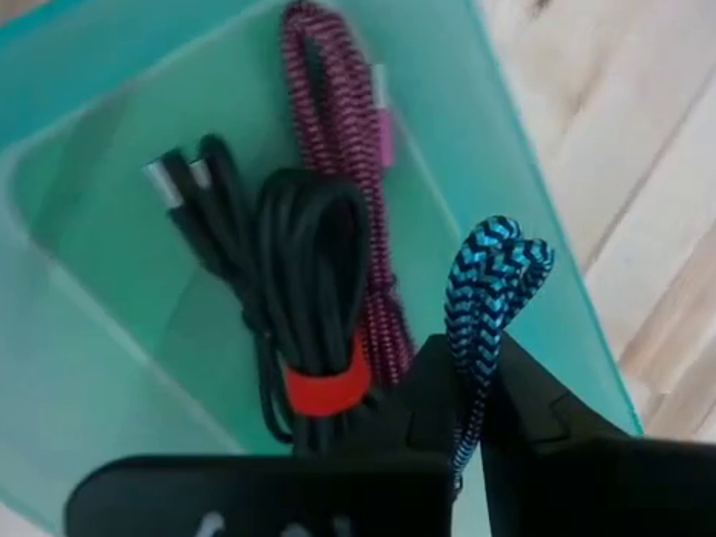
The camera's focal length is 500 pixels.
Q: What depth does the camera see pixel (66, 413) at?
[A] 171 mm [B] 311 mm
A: A
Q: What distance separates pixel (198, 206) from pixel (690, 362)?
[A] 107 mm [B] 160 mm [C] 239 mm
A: C
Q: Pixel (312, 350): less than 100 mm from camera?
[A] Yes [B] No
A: B
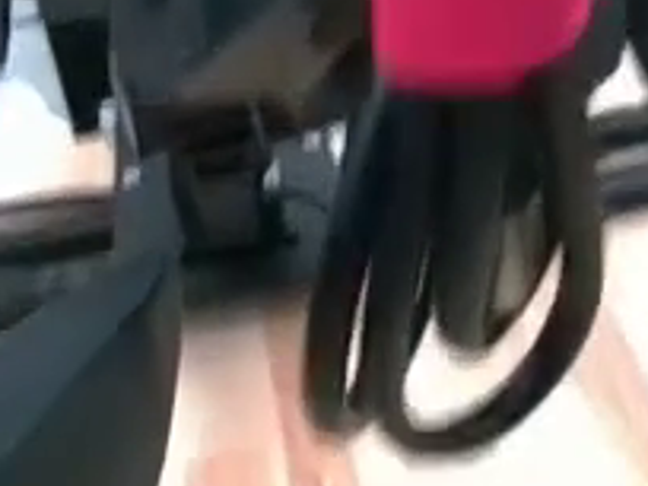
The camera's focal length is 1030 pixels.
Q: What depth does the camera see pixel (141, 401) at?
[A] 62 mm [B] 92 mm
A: B
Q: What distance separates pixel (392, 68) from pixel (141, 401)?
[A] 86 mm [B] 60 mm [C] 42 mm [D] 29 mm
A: C
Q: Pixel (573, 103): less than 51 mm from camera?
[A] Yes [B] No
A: B
